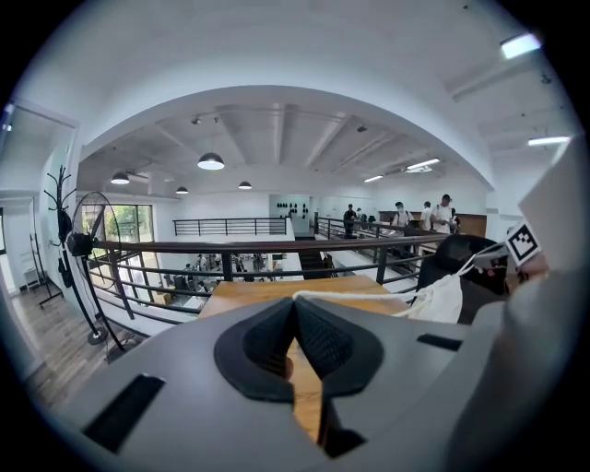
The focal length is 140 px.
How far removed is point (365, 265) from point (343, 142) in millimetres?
4549

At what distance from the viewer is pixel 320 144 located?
4212 millimetres

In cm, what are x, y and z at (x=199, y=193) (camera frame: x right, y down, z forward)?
(-446.9, -181.7, 583.1)

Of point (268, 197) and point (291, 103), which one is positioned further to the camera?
point (268, 197)

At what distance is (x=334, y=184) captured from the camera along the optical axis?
679.6cm

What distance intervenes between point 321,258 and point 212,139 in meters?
6.129

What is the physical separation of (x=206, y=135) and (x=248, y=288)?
15.162ft

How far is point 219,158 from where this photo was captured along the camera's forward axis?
223.3 cm

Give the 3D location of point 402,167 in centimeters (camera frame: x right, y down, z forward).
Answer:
(463.4, -267.9, 462.4)

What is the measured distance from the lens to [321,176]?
666.4cm

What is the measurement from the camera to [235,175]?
19.583 ft

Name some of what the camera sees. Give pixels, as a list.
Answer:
- string (359, 298)
- bag (444, 298)

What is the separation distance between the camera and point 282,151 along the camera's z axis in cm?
508.7

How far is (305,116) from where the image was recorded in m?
2.963

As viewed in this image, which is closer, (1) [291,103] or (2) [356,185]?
(1) [291,103]

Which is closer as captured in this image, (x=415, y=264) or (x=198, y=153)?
(x=415, y=264)

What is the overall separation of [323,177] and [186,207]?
704.0cm

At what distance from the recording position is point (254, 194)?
252.92 inches
